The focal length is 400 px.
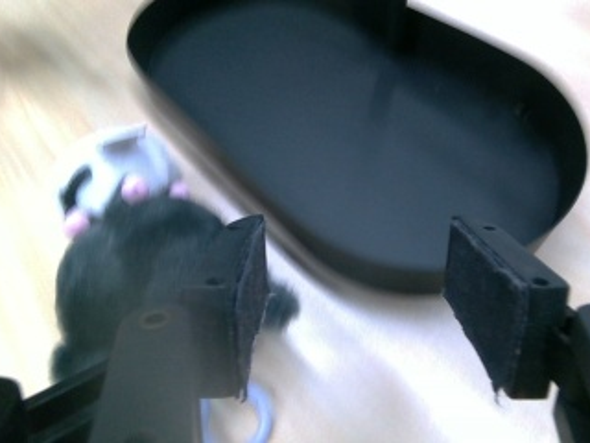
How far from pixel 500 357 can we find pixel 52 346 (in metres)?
0.189

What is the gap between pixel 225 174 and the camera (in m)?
0.221

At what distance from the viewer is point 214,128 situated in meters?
0.249

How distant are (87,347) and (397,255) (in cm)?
13.1

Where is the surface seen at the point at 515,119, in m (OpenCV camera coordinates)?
(0.126, -0.059, 0.220)

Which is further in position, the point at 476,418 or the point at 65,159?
the point at 65,159

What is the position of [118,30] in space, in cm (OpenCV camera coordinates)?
(-13.7, -15.0, 32.2)

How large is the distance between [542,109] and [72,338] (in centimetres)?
24.2

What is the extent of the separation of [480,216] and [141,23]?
9.92 inches

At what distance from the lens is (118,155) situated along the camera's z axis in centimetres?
17.3

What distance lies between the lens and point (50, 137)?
26.2 centimetres

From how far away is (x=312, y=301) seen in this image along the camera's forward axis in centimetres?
18.1

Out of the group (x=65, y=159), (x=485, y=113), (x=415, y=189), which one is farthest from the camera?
(x=65, y=159)

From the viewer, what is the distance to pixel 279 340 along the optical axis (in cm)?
17.4

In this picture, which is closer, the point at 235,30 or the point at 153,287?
the point at 153,287

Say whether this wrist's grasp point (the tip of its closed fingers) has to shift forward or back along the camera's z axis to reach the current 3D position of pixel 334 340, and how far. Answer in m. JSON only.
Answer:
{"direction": "forward", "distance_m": 0.059}

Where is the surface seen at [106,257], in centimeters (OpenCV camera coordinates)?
(-6.8, 1.3, 15.0)

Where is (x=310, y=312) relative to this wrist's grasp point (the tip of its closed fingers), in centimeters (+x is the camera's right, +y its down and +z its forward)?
(-0.9, 3.2, 6.7)

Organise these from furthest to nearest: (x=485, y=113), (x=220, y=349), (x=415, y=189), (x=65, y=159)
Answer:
1. (x=65, y=159)
2. (x=485, y=113)
3. (x=415, y=189)
4. (x=220, y=349)

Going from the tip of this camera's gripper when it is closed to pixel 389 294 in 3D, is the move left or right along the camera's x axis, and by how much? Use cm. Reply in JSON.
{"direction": "right", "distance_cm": 2.6}

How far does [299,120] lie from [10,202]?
0.172 meters

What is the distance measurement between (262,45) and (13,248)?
0.661 feet

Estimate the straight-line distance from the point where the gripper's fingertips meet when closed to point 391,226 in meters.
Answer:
0.090

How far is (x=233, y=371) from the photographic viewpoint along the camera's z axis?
2.81 inches

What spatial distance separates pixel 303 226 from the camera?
17.0 centimetres

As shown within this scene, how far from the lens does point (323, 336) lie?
172 mm

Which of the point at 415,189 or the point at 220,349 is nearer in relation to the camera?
the point at 220,349
